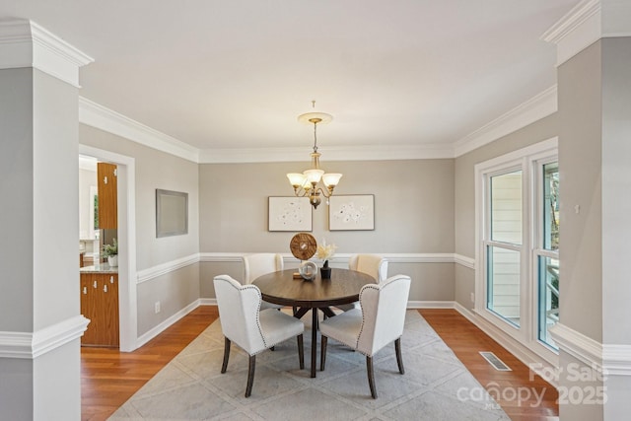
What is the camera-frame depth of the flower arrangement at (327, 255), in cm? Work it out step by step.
Edge pixels: (331, 243), (321, 267)
Real span parallel to the image plane ≈ 27.6 cm
Apparent span = √((331 − 321)² + (267 − 243)²) = 26 px
Focal length ≈ 300 px
Depth = focal length × real span / apparent span = 300 × 27.6 / 26 = 318.5 cm
